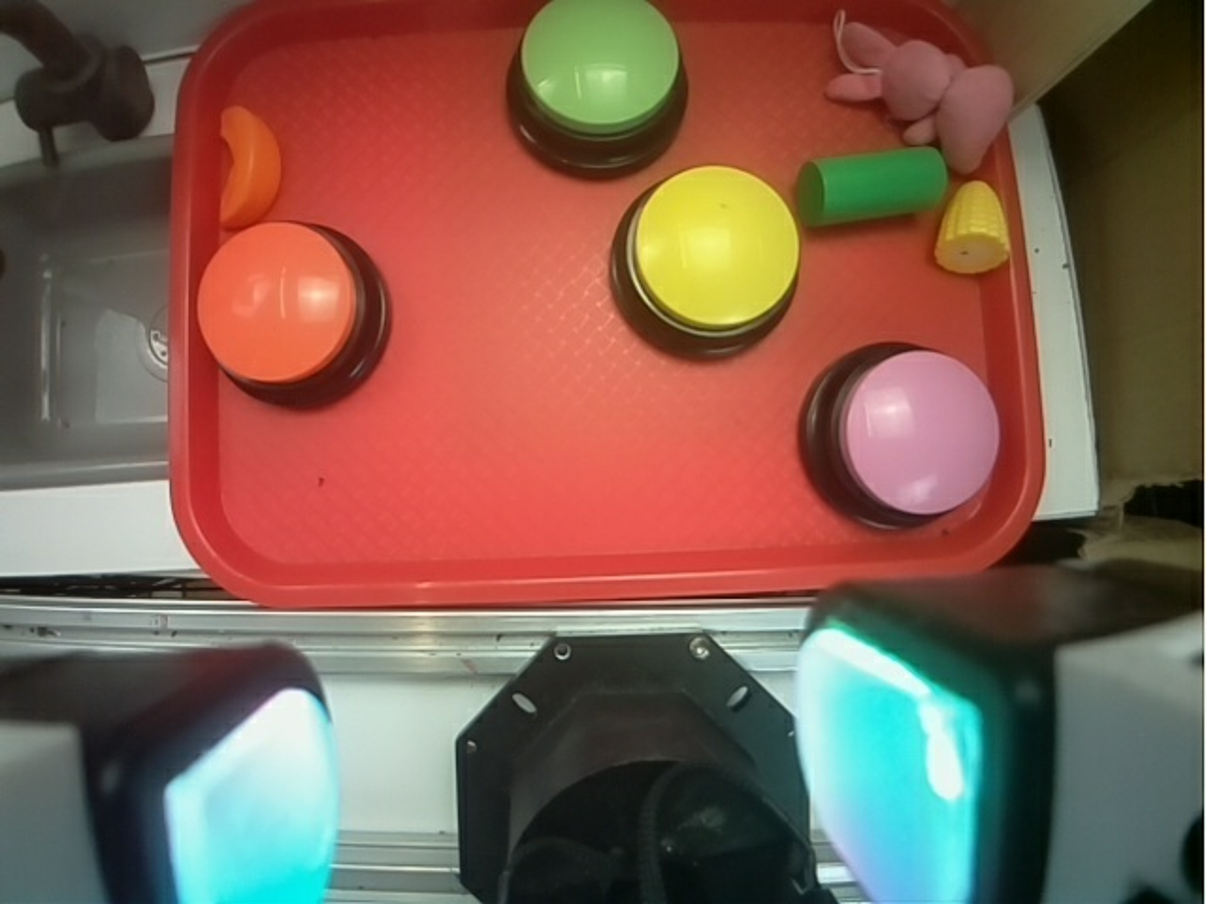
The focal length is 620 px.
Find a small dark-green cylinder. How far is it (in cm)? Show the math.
Location: (869, 187)
Edges: (797, 196), (948, 175)
Apparent size = √((948 − 797)² + (196 − 175)²) = 152 px
Physical size ≈ 7.0 cm
Depth = focal length × physical size / apparent size = 620 × 7.0 / 152 = 28.6 cm
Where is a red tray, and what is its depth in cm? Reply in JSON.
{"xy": [528, 473], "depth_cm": 30.4}
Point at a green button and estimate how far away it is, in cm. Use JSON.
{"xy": [598, 68], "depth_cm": 27.5}
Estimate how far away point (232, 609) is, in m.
0.303
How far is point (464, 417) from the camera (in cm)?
30.5
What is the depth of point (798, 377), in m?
0.305
